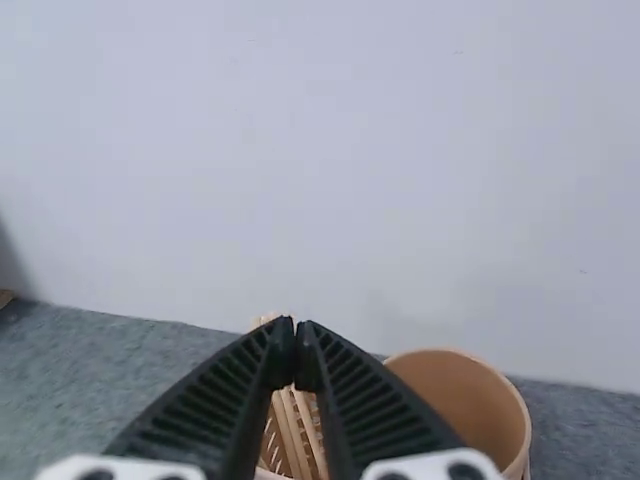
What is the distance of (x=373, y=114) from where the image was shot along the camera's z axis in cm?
33.2

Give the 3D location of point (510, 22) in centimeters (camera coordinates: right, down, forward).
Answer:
(11.2, -13.6, 28.2)

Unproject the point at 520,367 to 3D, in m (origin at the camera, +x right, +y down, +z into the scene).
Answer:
(0.185, 0.123, 0.440)

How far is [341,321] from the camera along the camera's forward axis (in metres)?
0.462

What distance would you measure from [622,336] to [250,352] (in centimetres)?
39.6

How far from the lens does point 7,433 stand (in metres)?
0.404

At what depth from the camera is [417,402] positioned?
0.302 ft

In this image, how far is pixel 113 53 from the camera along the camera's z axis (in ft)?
1.147

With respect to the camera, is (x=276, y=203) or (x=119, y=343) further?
(x=119, y=343)

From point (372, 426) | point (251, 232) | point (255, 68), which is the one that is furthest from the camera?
point (251, 232)

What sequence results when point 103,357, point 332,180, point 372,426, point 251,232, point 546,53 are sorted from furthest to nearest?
point 103,357, point 251,232, point 332,180, point 546,53, point 372,426

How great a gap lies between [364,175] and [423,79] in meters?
0.085

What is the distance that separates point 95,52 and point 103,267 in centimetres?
23.4

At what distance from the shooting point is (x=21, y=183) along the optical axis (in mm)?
449

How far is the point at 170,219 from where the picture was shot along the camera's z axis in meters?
0.433

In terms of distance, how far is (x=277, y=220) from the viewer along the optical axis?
1.329 ft

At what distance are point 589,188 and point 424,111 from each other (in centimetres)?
13.3

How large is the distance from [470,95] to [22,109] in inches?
14.91

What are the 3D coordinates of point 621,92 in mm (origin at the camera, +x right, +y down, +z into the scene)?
(187, -95, 290)

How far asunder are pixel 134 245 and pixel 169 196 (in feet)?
0.274

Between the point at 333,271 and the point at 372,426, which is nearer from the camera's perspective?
the point at 372,426

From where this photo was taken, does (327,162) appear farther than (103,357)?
No

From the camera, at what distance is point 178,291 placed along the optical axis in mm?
488
